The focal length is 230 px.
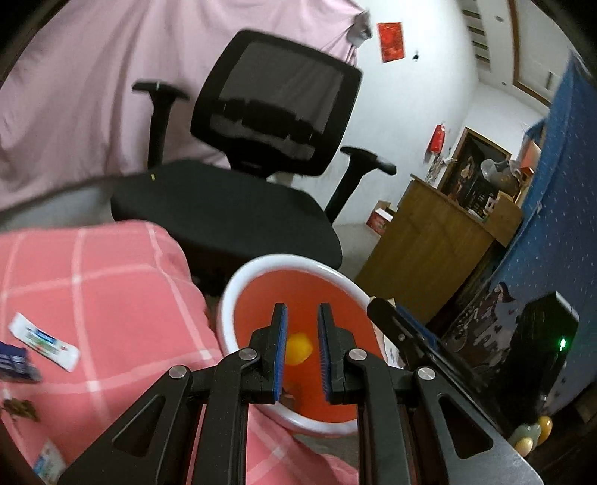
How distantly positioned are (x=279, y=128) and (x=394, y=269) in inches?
27.33

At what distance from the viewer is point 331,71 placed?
0.567 metres

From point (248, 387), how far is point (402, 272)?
3.002 feet

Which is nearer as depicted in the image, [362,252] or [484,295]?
[484,295]

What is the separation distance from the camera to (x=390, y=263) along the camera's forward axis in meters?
0.902

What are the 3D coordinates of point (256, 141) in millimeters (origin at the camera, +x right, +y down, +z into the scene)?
(-138, -353, 661)

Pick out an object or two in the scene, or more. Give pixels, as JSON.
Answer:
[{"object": "white printed wrapper", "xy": [44, 347]}, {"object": "yellow scrap", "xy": [297, 349]}, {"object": "pink checked cloth", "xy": [93, 284]}]

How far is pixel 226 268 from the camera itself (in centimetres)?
36.8

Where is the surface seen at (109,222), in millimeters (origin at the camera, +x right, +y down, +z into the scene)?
(-840, -132, 747)

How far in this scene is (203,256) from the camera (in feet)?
1.145

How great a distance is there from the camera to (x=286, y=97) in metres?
0.590

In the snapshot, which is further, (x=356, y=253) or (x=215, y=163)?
(x=356, y=253)

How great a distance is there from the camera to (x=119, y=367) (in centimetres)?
11.6

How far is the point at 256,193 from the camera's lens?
54.8 centimetres

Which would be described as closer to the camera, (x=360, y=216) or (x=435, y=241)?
(x=435, y=241)

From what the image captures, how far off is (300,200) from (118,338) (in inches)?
21.18

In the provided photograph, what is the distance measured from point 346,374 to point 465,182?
14.167ft

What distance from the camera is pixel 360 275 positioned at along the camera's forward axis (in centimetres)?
101.3
